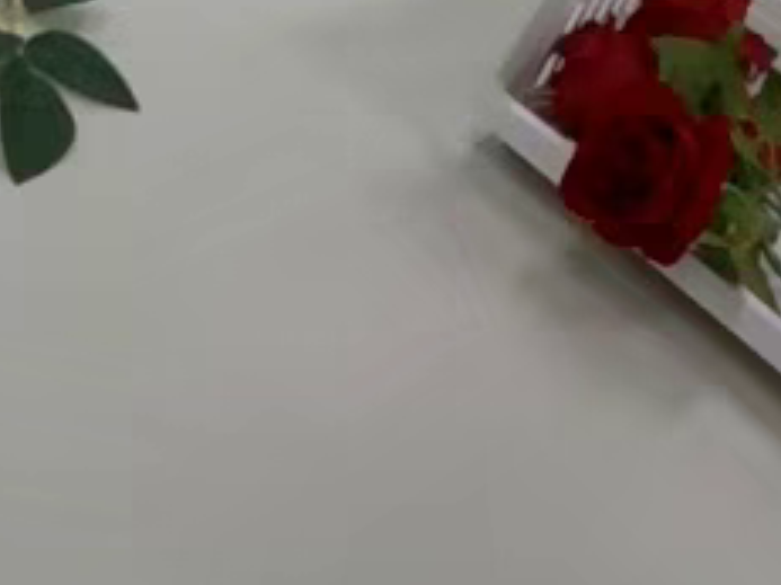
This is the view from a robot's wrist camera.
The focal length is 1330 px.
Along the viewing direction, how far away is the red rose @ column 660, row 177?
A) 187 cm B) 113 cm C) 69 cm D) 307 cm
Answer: C) 69 cm
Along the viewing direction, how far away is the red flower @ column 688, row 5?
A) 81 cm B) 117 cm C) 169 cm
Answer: A) 81 cm
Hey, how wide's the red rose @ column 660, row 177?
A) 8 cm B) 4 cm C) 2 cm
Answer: A) 8 cm
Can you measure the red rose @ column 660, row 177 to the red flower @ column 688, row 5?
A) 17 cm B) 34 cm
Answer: A) 17 cm
